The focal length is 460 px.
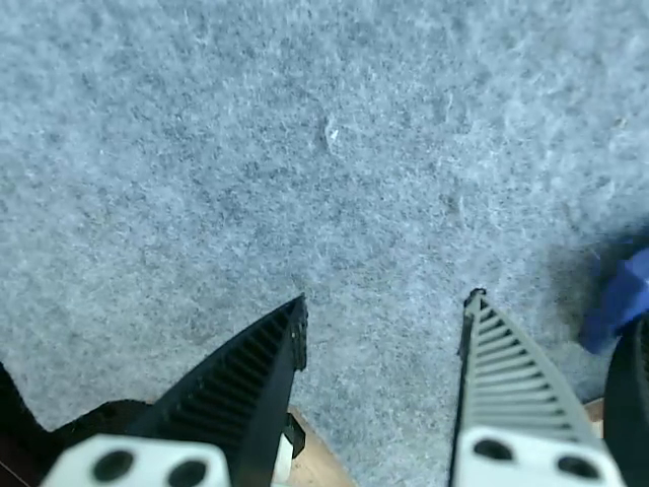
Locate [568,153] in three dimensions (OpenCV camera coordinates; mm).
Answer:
(71, -27, 135)

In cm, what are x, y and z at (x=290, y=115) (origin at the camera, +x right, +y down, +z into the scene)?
(-1.0, -3.7, 13.2)

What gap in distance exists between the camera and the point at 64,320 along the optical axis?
16.3 centimetres

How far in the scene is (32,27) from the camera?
0.405 ft

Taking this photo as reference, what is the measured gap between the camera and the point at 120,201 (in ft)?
0.475

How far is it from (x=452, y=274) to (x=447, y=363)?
0.037 meters

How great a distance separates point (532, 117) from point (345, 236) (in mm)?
65

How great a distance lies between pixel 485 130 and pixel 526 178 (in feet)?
0.066

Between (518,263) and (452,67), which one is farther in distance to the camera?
(518,263)

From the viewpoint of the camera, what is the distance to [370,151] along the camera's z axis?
13.6cm

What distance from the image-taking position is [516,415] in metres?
0.081

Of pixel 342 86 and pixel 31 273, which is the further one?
pixel 31 273

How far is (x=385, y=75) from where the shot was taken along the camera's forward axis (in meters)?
0.127

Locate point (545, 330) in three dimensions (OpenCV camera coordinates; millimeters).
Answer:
(77, 30, 161)

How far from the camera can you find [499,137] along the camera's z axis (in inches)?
5.26

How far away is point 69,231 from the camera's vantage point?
0.490ft

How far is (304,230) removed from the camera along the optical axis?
147 mm

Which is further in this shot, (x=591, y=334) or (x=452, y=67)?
(x=591, y=334)

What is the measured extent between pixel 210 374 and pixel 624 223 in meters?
0.131

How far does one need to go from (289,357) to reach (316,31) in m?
0.086

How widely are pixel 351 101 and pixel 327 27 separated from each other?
0.066 ft
